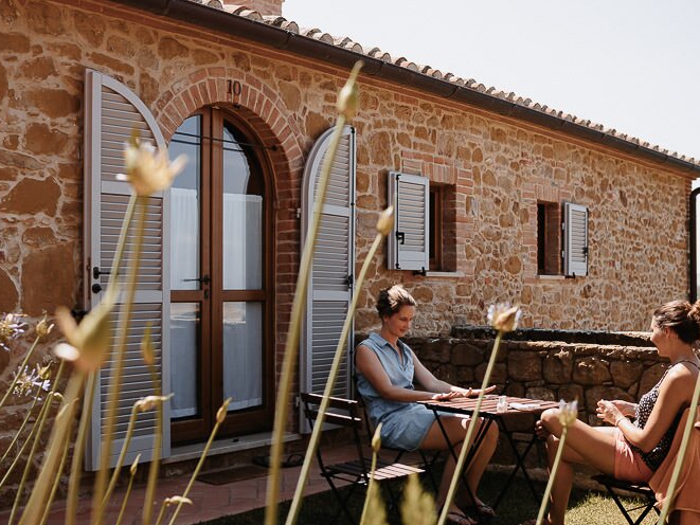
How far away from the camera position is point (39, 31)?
4.88m

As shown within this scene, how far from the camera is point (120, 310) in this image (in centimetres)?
519

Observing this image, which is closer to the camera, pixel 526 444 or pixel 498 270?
pixel 526 444

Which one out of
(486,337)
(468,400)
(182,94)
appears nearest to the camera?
(468,400)

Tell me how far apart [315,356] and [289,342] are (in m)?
5.76

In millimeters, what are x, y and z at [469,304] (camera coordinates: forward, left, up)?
(8195, -1243, -435)

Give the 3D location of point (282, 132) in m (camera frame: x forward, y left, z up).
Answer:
(6.26, 0.53, 1.02)

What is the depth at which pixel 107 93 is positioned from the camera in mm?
5091

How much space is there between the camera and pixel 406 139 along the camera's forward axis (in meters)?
7.49

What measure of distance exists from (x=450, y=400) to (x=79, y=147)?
2.81m

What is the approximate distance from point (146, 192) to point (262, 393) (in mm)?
5959

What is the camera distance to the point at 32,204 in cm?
482

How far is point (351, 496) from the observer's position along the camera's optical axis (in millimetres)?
5053

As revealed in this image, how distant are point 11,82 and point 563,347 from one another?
3986 mm

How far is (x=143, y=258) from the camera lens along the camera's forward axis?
17.6 feet

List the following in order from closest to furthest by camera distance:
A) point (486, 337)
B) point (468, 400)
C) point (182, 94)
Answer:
point (468, 400) < point (182, 94) < point (486, 337)

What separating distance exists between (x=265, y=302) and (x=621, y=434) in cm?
324

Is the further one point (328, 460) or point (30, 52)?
point (328, 460)

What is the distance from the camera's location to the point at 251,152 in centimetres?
635

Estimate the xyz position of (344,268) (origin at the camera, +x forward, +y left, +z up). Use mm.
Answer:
(6692, 44, -50)

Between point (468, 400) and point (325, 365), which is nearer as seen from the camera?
point (468, 400)

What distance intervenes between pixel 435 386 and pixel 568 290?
16.9 ft

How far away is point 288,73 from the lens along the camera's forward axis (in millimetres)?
6404
